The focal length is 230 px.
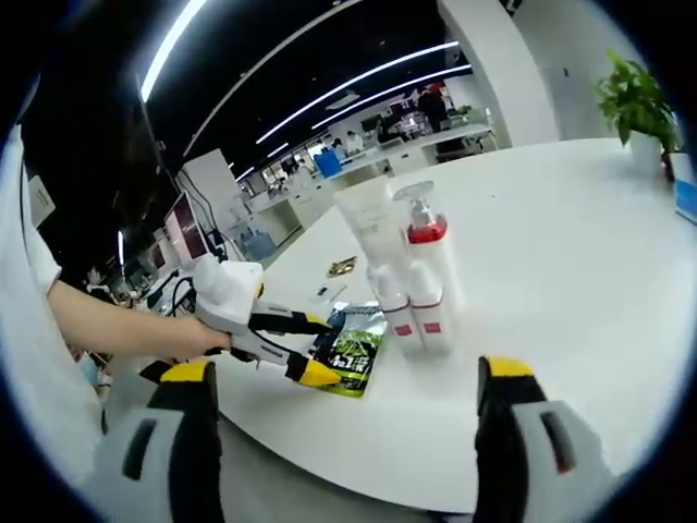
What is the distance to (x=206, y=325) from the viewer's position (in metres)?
0.212

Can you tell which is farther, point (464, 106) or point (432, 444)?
point (464, 106)

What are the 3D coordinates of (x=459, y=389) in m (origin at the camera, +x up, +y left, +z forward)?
(-0.124, -0.108, 0.175)

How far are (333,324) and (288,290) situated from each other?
223 millimetres

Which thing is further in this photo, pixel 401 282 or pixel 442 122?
pixel 442 122

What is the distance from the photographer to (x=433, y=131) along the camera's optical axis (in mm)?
3054

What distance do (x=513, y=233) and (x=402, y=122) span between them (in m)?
4.529

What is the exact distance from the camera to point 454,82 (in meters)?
3.282

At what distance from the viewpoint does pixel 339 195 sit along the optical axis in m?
0.222

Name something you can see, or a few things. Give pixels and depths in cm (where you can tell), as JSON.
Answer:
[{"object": "pouch", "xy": [354, 354], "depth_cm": 27.4}, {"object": "potted plant", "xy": [632, 105]}]

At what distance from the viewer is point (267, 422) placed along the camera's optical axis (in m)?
0.227

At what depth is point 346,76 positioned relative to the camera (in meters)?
3.352

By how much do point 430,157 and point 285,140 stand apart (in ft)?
12.789

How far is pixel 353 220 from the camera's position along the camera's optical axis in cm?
22.9

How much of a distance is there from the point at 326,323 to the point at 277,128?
507.1cm

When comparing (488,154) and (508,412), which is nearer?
(508,412)

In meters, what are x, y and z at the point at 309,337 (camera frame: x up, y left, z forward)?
(-0.122, 0.059, 0.348)

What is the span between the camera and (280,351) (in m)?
0.232
